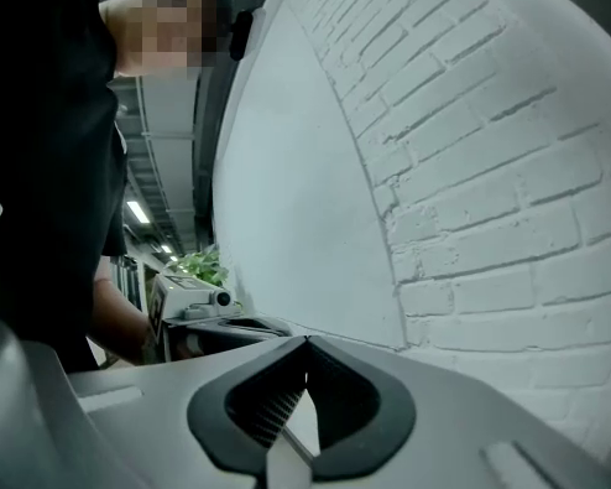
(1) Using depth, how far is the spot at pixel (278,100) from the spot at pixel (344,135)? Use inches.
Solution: 19.4 in
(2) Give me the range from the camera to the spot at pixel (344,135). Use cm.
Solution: 40.7 cm
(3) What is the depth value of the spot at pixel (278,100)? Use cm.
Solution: 68.5 cm
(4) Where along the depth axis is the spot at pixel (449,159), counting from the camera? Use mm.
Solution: 227 mm
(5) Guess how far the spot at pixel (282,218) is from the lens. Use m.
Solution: 0.705 m
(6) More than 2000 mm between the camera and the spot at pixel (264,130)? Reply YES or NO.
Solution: NO
